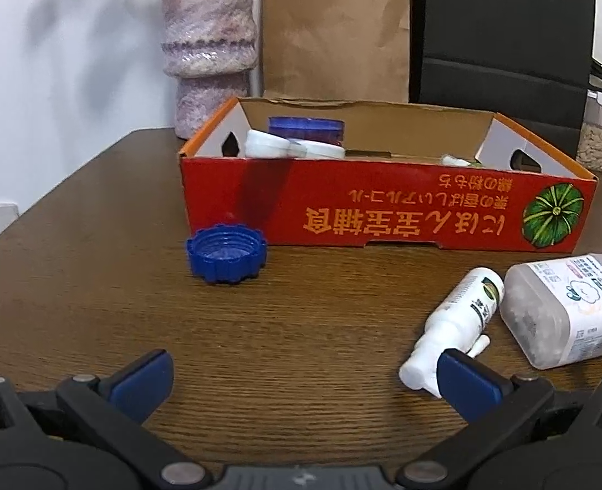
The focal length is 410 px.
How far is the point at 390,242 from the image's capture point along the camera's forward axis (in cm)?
31.3

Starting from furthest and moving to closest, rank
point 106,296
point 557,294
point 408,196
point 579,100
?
point 579,100, point 408,196, point 106,296, point 557,294

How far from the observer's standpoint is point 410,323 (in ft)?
0.77

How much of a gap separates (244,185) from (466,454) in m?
0.24

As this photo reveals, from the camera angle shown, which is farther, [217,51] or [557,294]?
[217,51]

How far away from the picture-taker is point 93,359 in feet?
0.67

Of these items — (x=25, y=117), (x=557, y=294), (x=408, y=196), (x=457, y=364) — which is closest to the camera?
(x=457, y=364)

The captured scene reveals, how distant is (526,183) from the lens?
271mm

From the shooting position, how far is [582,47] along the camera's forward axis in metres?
0.42

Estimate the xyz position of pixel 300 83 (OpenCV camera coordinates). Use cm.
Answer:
(-0.1, -22.2, 54.0)

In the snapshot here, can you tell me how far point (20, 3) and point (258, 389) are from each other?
0.79 m

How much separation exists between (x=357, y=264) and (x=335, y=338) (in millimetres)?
76

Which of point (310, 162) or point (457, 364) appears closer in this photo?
point (457, 364)

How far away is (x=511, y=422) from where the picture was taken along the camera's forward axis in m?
0.07

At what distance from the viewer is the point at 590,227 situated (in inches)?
13.82

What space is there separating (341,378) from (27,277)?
0.799 feet

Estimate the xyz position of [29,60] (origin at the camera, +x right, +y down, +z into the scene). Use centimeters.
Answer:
(-50.6, -34.4, 59.0)

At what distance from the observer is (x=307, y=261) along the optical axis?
0.952 ft

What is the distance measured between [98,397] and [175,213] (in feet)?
0.94

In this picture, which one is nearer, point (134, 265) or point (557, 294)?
point (557, 294)

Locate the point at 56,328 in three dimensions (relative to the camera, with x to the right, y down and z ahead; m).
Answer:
(-0.153, 0.052, 0.223)

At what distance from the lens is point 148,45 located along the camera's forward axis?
0.58m

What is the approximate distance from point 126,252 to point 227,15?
1.093ft
